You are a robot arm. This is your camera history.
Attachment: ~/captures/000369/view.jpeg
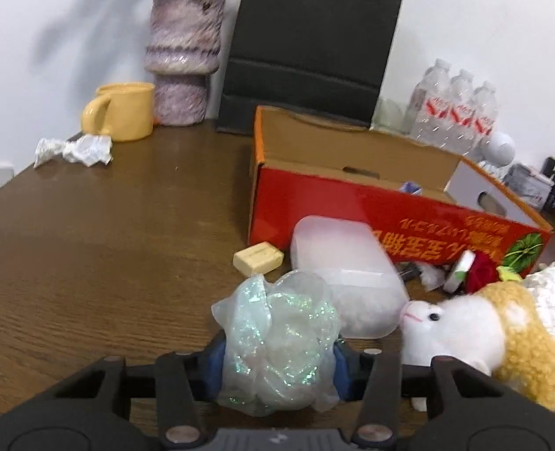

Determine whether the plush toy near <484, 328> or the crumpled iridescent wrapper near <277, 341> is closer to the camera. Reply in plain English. The nearer one is the crumpled iridescent wrapper.
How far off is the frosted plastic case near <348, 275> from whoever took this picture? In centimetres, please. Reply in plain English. It's roughly 18.7 centimetres from the lens.
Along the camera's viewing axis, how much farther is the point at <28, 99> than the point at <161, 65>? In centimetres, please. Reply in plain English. About 11.1 centimetres.
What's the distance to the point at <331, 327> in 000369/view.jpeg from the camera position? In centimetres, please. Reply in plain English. The point at <331, 327> in 000369/view.jpeg sits about 13.0 centimetres away.
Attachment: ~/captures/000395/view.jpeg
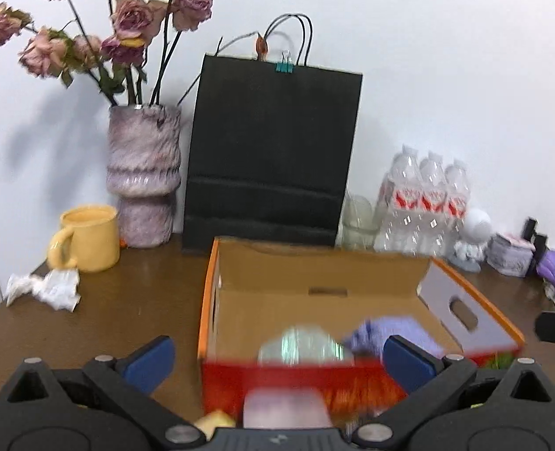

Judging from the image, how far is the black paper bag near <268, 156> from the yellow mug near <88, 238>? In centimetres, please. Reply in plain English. About 29.9 centimetres, straight-line.
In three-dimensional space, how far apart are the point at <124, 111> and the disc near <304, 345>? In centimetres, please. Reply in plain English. 42.7 centimetres
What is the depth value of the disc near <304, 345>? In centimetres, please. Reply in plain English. Roughly 25.8 centimetres.
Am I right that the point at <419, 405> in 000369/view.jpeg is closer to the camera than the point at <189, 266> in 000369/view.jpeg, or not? yep
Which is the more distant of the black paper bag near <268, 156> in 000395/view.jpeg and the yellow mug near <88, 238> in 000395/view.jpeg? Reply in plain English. Probably the black paper bag.
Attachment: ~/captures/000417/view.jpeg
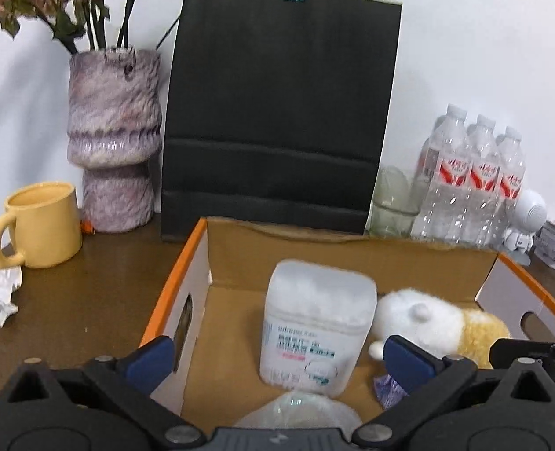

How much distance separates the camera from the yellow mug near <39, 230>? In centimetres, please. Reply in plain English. It's about 29.6 centimetres away.
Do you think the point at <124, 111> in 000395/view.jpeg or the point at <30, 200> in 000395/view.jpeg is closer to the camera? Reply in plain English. The point at <124, 111> in 000395/view.jpeg is nearer the lens.
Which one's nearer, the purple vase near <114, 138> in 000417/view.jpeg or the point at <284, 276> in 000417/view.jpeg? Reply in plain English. Closer: the point at <284, 276> in 000417/view.jpeg
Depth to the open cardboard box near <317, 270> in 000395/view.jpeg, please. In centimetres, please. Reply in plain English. It's 45.4 centimetres away.
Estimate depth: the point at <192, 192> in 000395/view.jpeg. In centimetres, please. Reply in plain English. Maybe 51.4 centimetres.
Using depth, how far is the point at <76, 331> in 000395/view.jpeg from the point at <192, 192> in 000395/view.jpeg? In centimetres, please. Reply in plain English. roughly 28.1 centimetres
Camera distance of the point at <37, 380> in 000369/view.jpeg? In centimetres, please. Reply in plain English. Around 12.9 centimetres.
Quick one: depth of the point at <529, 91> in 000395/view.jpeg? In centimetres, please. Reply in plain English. It's 58.7 centimetres away.
